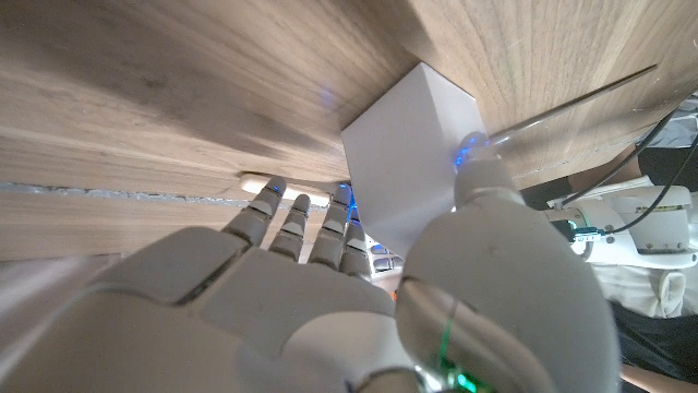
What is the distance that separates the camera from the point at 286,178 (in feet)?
0.836

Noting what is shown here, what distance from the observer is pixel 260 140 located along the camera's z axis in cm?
18.0

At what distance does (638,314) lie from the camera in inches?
29.59

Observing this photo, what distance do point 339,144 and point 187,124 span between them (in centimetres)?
11.0

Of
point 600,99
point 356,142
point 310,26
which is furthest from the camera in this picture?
point 600,99

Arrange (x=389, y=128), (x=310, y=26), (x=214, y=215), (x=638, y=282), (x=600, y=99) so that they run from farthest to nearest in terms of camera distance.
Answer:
(x=638, y=282), (x=214, y=215), (x=600, y=99), (x=389, y=128), (x=310, y=26)

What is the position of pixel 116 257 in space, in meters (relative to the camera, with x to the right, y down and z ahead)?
(-0.373, 0.076, 0.384)

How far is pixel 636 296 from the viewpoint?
742 mm

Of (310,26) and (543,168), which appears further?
(543,168)

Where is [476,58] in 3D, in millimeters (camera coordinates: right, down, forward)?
(75, -83, 149)

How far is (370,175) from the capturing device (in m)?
0.148

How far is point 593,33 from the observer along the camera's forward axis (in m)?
0.150

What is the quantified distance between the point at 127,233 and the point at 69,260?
5.14 inches

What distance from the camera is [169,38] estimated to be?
100mm

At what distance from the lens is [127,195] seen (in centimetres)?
21.4

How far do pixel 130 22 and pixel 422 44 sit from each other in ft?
0.419

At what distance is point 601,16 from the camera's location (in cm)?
13.9

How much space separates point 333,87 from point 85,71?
0.111 meters

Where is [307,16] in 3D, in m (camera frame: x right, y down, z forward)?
(-0.020, -0.074, 0.104)

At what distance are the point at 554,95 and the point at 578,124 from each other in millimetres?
124

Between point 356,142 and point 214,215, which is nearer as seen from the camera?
point 356,142

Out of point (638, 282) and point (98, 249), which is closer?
point (98, 249)

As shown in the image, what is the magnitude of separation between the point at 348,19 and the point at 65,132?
161 mm
